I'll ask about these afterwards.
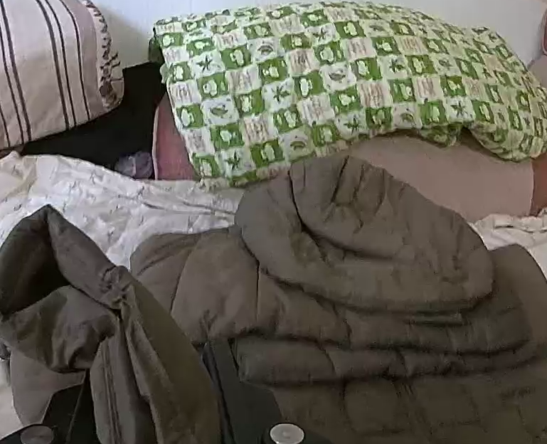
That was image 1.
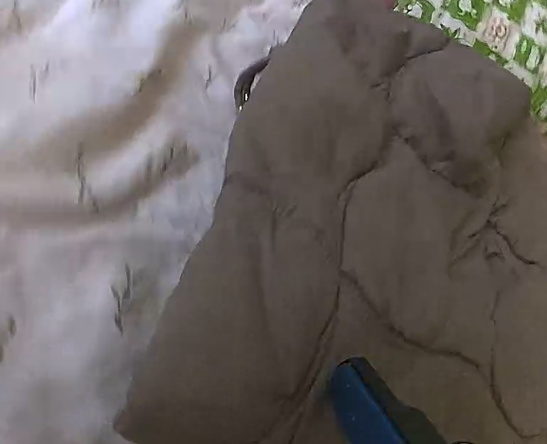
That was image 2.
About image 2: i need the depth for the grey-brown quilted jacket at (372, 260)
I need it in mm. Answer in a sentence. The grey-brown quilted jacket at (372, 260) has a depth from the camera of 139 mm.
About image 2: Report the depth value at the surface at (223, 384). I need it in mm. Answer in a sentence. The surface at (223, 384) has a depth from the camera of 109 mm.
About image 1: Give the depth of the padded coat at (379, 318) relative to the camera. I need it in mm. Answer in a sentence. Measured from the camera, the padded coat at (379, 318) is 376 mm away.
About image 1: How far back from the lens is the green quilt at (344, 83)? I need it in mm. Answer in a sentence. Along the camera's viewing axis, the green quilt at (344, 83) is 632 mm out.
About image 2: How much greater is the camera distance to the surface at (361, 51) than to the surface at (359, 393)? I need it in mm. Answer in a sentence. From the viewpoint, the surface at (361, 51) is farther than the surface at (359, 393) by approximately 70 mm.
